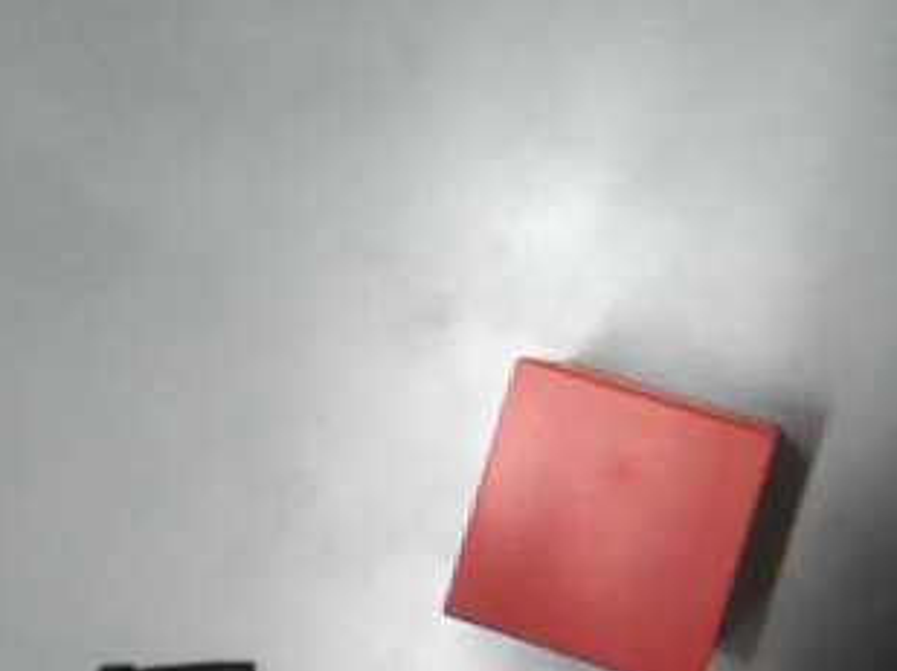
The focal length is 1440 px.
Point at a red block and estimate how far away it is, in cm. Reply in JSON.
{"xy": [616, 489], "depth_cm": 18.9}
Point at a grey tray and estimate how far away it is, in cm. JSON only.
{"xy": [161, 117], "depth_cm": 23.7}
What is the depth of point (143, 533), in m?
0.239
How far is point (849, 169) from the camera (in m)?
0.218
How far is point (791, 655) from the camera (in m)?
0.223
